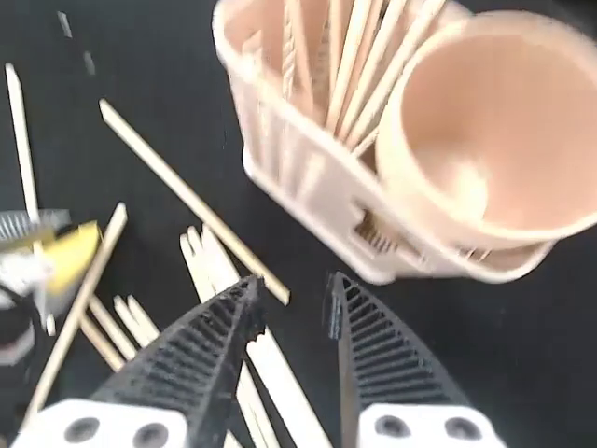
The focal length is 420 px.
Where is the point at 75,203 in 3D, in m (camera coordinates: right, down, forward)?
(-0.150, -0.010, 0.292)

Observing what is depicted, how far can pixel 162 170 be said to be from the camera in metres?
0.296

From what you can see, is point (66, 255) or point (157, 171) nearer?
point (66, 255)

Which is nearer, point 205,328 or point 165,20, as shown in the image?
point 205,328

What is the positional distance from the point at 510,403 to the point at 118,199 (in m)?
0.306

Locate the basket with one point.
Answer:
(298, 178)

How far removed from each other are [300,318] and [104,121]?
0.194 meters

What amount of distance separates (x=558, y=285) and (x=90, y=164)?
0.339 meters

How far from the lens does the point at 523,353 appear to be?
297 mm

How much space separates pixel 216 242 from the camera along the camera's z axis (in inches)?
11.56

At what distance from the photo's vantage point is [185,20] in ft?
1.010

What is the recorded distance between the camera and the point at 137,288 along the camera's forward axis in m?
0.290

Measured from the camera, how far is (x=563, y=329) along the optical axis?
0.299 meters

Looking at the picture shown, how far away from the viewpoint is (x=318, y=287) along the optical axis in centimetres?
29.6

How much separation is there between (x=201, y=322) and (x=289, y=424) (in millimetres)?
214

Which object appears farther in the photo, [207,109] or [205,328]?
[207,109]

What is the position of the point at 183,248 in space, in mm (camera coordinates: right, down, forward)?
(-76, 21, 293)

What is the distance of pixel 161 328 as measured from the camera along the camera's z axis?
28.8 centimetres

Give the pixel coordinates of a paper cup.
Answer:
(466, 141)
